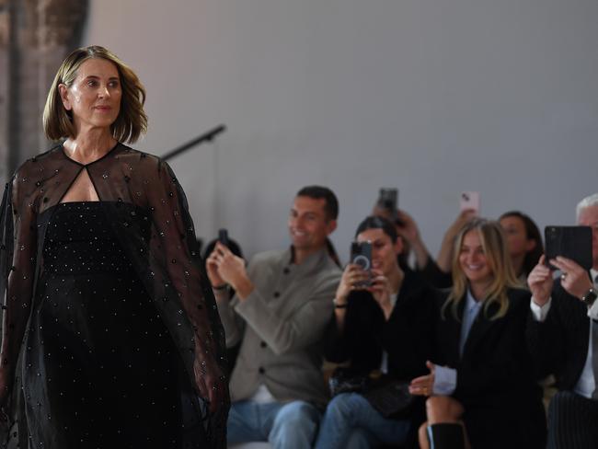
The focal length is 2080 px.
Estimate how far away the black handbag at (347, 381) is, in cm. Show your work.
Edge pixels: (328, 382), (370, 378)
Real size ~ 17.9 cm
Size in the image = sqrt((370 - 328)**2 + (382 - 378)**2) = 42 px
Distance from the camera = focal length * real size / size in the image = 2080 * 17.9 / 42 = 886.5 cm
